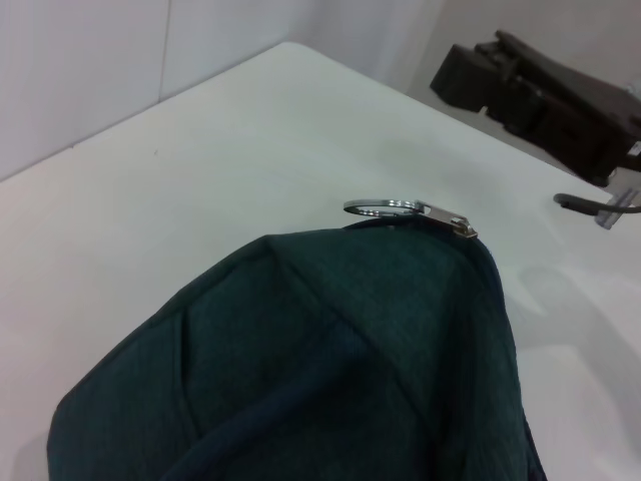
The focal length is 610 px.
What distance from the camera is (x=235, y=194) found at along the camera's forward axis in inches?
20.49

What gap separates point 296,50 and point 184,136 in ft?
0.841

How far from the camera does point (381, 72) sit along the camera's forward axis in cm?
123.8

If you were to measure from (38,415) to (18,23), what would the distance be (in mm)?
244

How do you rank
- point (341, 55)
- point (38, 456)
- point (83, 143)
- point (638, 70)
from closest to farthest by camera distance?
point (38, 456)
point (83, 143)
point (341, 55)
point (638, 70)

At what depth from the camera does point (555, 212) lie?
64.1 cm

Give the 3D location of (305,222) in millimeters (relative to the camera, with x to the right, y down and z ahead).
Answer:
(-7, -18, 520)

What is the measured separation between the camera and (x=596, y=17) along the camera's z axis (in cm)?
140.5

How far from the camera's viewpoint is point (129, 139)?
0.530 m

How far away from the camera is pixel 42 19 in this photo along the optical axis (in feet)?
1.339

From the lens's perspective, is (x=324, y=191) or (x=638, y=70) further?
(x=638, y=70)

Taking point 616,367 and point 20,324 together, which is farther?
point 616,367

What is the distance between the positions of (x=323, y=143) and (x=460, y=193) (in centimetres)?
14.8

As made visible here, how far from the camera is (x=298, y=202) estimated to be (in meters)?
0.537

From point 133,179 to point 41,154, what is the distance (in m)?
0.070

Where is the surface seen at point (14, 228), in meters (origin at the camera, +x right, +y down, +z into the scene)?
(-0.206, -0.010, 0.424)

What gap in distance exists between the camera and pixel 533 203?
642 millimetres

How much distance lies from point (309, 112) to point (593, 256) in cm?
32.0

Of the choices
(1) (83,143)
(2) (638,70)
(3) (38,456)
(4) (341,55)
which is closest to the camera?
(3) (38,456)

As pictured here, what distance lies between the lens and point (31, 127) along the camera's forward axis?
1.478 ft

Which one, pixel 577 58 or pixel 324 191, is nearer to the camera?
pixel 324 191

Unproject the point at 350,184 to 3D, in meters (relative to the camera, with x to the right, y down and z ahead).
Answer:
(0.034, -0.056, 0.580)

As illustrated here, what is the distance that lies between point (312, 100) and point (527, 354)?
0.355 metres
